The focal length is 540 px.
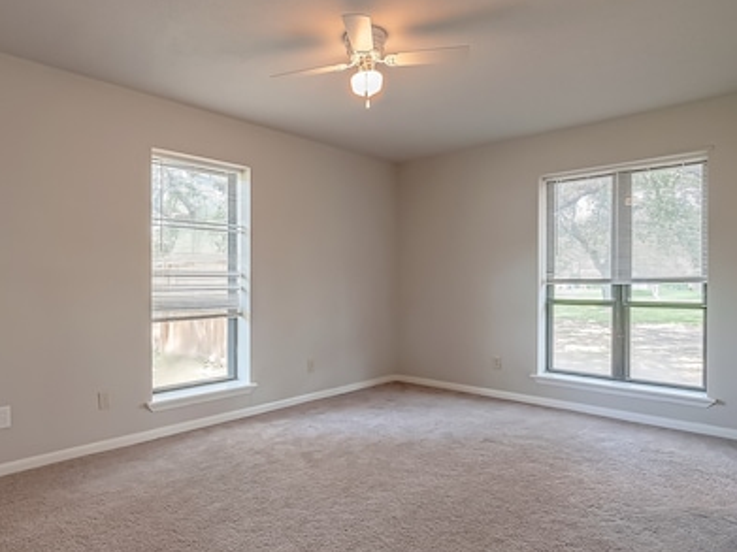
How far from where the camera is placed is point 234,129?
4420mm

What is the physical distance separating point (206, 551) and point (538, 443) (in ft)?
8.51

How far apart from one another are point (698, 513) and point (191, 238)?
11.8ft

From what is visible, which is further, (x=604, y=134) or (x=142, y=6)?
(x=604, y=134)

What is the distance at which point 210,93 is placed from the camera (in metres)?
3.79

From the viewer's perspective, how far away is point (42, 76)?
316 centimetres

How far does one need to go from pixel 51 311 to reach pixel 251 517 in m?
1.83

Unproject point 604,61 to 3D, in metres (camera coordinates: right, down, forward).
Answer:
(1.40, -1.31, 3.62)

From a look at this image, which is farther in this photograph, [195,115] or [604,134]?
[604,134]

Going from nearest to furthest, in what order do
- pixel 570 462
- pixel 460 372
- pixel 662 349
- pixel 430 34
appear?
pixel 430 34 → pixel 570 462 → pixel 662 349 → pixel 460 372

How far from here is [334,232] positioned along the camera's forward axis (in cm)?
545

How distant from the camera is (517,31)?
3.10 m

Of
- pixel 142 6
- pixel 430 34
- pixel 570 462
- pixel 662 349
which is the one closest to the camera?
pixel 142 6

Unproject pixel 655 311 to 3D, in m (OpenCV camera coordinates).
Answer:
(2.28, 0.30, 4.84)

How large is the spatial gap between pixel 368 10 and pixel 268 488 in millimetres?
2569

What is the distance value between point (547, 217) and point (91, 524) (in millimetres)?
4516

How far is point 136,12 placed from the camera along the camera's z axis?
261cm

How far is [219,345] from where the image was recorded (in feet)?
14.6

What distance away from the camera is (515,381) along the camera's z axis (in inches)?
214

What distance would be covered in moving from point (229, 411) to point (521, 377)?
2771 millimetres

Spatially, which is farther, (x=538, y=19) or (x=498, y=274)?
(x=498, y=274)

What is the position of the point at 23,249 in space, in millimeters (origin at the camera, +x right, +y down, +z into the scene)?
(-2114, -164, 3048)

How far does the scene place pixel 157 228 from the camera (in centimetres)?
394
